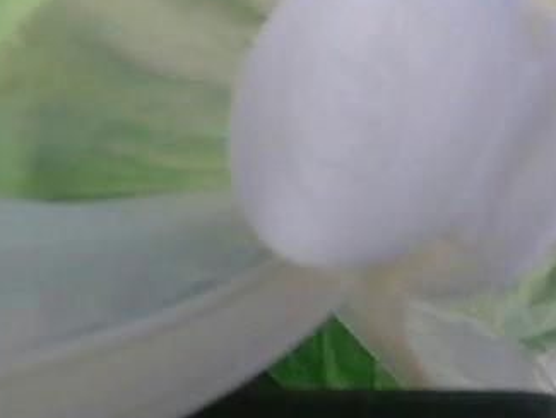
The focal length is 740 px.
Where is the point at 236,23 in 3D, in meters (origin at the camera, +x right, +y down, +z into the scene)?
(-0.013, -0.055, 0.219)

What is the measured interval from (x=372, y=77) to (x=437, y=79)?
0.02m

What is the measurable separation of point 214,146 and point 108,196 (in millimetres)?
36

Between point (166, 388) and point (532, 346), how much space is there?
0.18m

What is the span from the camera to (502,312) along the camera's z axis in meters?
0.23

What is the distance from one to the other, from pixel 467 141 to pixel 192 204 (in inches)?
3.07

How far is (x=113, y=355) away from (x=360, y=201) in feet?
0.32

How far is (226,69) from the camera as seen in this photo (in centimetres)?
22.0

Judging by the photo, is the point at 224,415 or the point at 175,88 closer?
the point at 224,415

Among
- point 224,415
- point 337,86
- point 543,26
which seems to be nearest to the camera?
point 224,415

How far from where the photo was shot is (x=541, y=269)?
224 millimetres

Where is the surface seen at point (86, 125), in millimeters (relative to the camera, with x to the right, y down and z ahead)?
(-60, -26, 225)

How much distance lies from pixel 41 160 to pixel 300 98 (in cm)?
9.1

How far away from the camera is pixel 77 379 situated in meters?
0.09

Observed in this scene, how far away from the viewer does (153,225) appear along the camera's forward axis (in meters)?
0.21

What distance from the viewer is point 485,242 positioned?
0.20 metres

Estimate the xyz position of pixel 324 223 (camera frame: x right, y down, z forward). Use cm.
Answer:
(1.0, 0.3, 17.8)

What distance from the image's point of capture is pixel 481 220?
19.4 centimetres

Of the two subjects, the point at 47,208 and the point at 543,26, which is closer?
the point at 543,26

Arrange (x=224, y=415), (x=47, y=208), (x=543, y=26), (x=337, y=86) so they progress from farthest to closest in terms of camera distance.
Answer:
(x=47, y=208) → (x=543, y=26) → (x=337, y=86) → (x=224, y=415)

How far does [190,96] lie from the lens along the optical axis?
22.2cm

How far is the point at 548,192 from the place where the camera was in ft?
0.66

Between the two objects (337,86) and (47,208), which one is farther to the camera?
(47,208)
